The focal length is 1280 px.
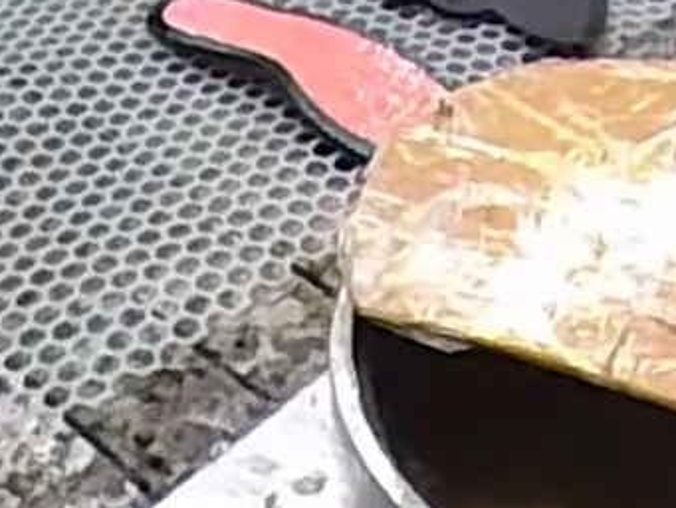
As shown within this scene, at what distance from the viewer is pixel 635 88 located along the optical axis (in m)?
0.54

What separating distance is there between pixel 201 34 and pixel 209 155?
102 mm

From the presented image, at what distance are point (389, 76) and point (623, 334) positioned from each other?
284 millimetres

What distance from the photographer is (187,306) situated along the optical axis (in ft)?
1.92

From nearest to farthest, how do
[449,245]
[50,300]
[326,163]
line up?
[449,245] → [50,300] → [326,163]

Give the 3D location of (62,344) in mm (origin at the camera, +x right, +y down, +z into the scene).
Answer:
(-122, 40, 570)

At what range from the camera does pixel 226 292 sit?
0.59 metres

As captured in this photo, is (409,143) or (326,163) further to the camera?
(326,163)

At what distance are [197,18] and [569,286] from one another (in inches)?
14.46

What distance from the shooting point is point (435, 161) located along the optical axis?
50.6 centimetres

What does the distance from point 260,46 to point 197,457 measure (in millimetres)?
263

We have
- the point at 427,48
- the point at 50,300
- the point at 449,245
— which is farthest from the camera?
the point at 427,48

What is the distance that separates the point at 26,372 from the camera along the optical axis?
0.56m

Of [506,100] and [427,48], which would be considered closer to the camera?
[506,100]

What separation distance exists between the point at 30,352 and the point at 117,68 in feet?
0.70

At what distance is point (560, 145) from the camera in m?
0.51

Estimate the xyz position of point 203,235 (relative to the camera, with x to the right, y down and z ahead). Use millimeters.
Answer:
(-65, -9, 617)

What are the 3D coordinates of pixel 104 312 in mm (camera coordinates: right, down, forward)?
(-106, 26, 585)

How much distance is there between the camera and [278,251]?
0.61 m

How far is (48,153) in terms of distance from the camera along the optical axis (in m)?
0.68

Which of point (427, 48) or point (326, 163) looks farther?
point (427, 48)

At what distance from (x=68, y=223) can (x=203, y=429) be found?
0.495 feet

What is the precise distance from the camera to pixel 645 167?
19.64 inches
